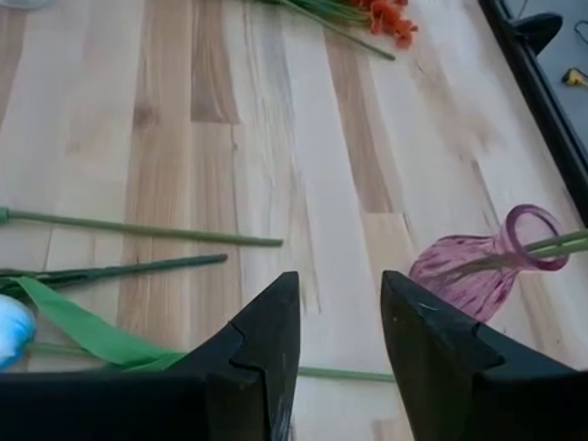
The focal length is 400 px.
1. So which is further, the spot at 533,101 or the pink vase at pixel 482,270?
spot at 533,101
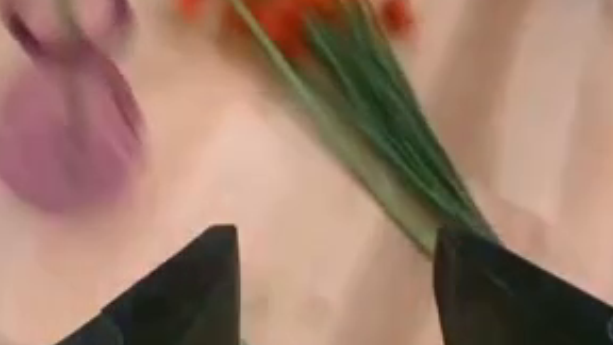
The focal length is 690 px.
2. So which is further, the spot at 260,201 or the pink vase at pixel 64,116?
spot at 260,201
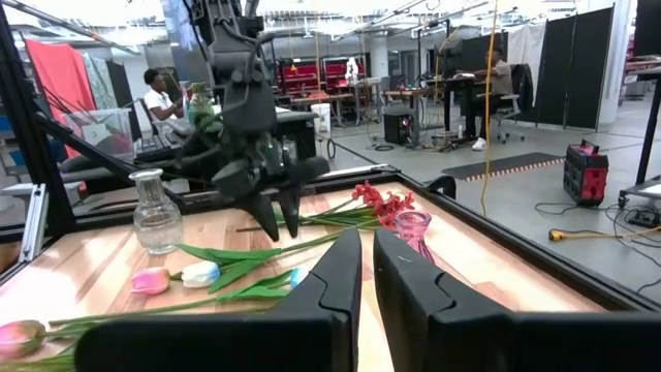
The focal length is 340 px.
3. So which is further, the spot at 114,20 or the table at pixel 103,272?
spot at 114,20
